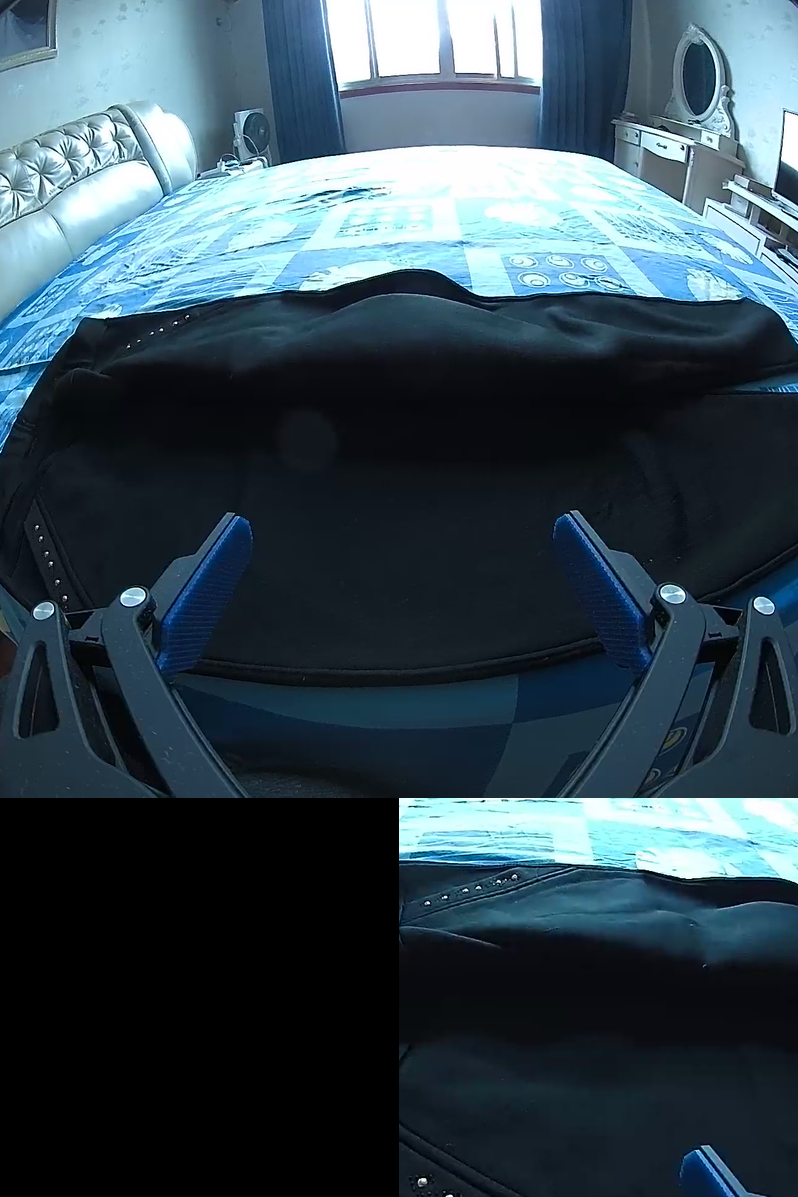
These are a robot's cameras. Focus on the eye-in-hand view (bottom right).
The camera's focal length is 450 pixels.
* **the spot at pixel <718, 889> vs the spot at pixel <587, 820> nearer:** The spot at pixel <718, 889>
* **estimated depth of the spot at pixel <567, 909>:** 32.6 cm
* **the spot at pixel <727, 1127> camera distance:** 23.3 cm
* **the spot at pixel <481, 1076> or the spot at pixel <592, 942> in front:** The spot at pixel <481, 1076>
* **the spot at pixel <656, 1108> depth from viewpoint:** 23.5 cm
